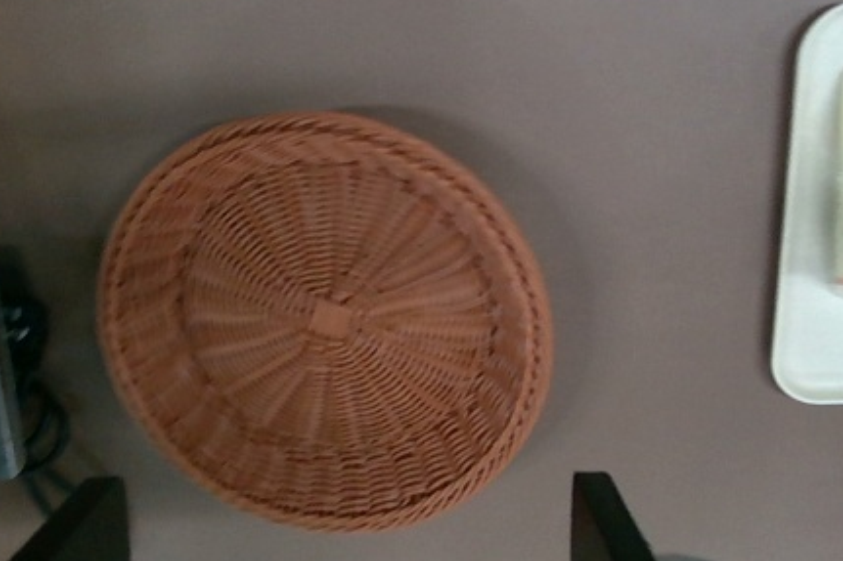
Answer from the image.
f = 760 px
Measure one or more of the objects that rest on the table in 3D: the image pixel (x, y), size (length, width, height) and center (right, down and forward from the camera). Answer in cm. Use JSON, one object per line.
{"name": "brown wicker basket", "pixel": [325, 321], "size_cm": [28.2, 28.1, 6.1], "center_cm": [-6.2, 2.9, 51.1]}

